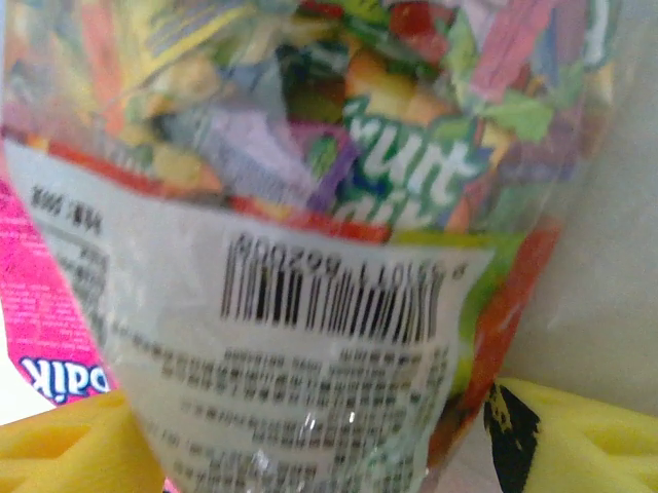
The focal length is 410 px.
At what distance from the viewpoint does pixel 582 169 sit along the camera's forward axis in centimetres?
6.8

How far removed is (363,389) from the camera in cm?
6.2

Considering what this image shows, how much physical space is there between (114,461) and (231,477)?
2.1 cm

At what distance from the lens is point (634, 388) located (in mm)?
74

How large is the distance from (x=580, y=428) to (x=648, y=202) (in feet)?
0.127

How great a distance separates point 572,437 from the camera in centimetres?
6.4

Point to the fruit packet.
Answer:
[329, 258]

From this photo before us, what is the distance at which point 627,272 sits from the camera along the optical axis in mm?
69

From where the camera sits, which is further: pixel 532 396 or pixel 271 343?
pixel 532 396

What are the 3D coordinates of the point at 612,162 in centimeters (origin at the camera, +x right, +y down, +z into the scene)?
(4.7, -1.4, 6.5)

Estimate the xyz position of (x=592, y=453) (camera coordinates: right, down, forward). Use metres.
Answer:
(0.040, 0.031, 0.060)

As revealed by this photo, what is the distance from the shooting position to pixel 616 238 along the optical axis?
0.068 metres

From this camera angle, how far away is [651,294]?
0.221ft

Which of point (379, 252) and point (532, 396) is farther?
point (532, 396)

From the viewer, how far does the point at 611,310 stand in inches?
2.86

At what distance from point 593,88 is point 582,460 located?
57 mm
